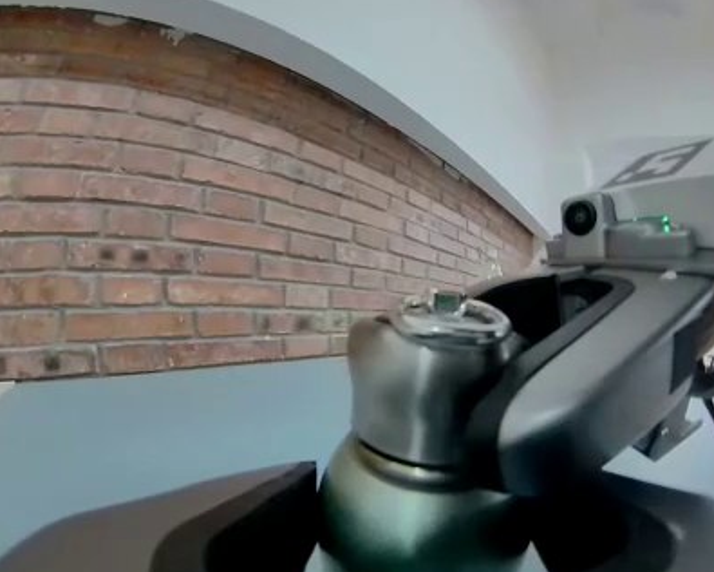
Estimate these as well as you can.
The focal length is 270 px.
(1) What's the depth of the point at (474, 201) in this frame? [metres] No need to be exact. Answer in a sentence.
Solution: It's 1.09 meters away.
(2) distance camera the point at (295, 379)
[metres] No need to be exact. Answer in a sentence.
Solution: It's roughly 0.49 meters from the lens.
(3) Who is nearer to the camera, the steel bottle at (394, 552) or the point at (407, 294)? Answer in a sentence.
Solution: That would be the steel bottle at (394, 552).
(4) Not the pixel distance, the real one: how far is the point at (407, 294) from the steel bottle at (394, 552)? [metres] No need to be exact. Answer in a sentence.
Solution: I'd say 0.81 meters.
